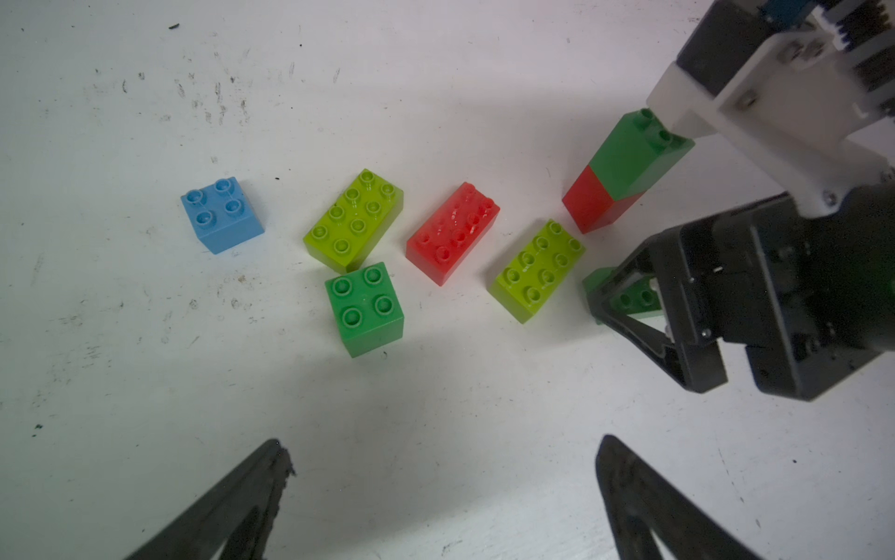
Which way, right or left in the camera view, would the green square brick seen at (x=365, y=304) need to slide to close the horizontal gap with the blue square?
left
After rotating the picture a whole turn, is the blue square on the right or left of the green square brick seen at (x=365, y=304)?
left
